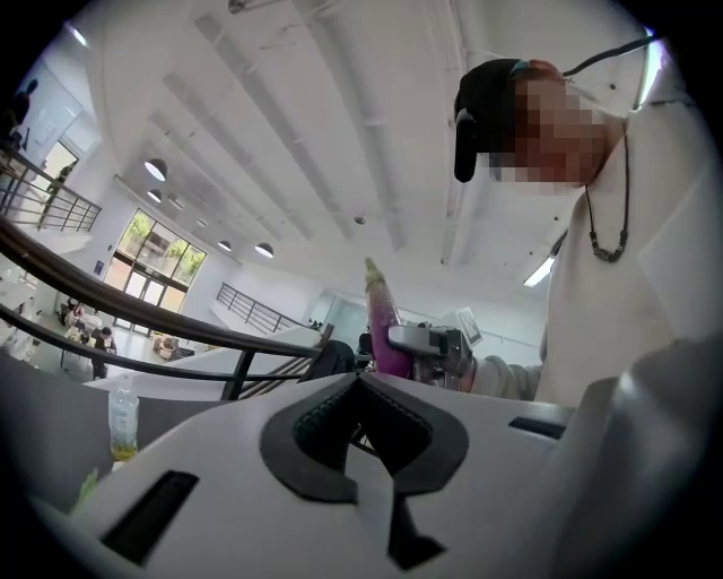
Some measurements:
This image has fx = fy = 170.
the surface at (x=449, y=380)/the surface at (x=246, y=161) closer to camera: the surface at (x=449, y=380)
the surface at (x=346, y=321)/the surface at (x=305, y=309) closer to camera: the surface at (x=305, y=309)
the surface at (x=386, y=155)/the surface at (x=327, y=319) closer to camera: the surface at (x=386, y=155)
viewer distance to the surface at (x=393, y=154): 6.7 feet
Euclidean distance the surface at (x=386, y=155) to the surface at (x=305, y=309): 13.9 feet
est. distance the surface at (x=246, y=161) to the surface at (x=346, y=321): 17.2 feet
